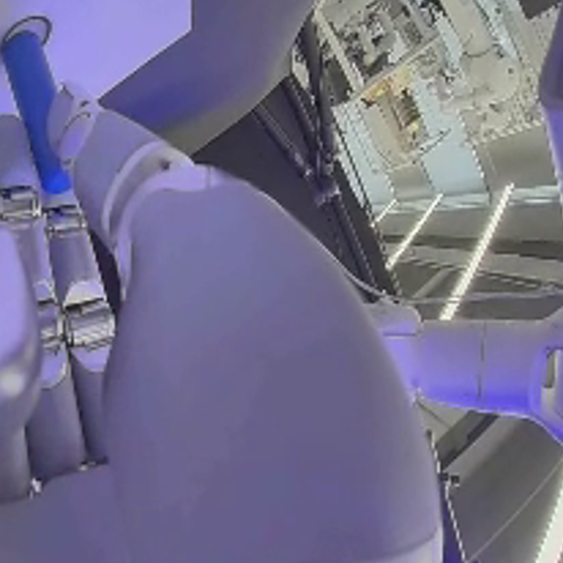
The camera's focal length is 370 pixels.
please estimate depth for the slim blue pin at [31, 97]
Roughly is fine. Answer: approx. 10 cm
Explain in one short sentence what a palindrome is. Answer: A palindrome is a word or phrase that reads the same forwards and backwards.
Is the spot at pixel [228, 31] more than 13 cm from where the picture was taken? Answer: yes
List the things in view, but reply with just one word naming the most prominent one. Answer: Hand
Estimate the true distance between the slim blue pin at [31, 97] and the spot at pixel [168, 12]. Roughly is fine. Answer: approx. 10 cm
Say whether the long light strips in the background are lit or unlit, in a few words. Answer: They are lit.
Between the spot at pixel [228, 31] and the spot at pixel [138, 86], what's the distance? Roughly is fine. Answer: approx. 8 cm
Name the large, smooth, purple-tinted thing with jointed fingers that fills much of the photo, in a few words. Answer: A robot hand.
